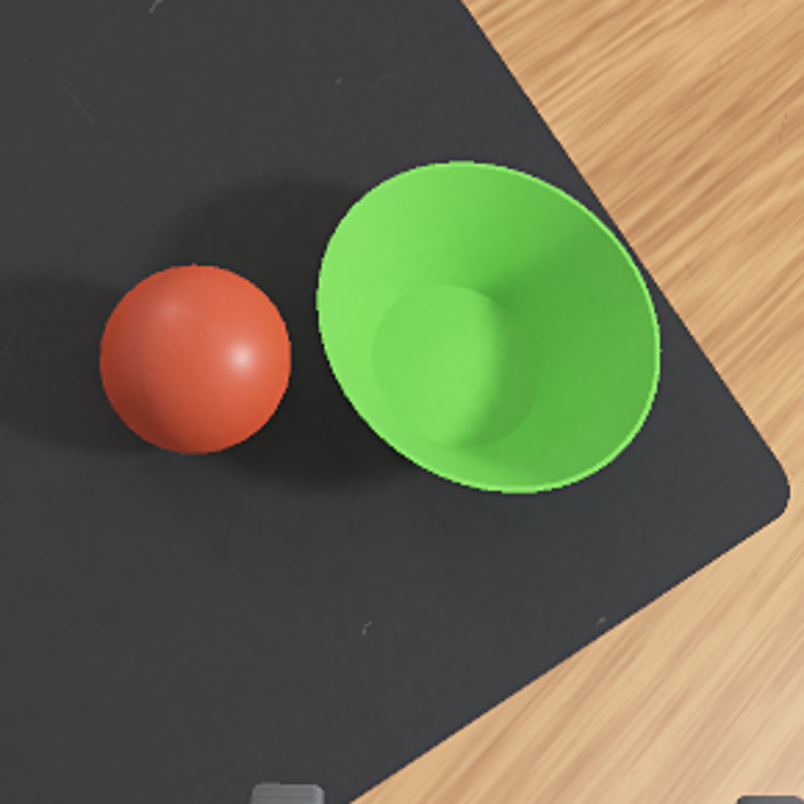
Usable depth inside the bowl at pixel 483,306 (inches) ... 1.5 inches
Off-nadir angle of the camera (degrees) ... 26°
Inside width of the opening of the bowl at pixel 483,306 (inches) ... 4.4 inches
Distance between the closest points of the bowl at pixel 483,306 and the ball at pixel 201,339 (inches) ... 0.4 inches
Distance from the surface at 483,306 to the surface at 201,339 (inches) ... 4.9 inches
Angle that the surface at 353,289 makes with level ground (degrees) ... 57°
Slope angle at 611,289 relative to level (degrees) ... 57°
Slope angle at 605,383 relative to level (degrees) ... 57°
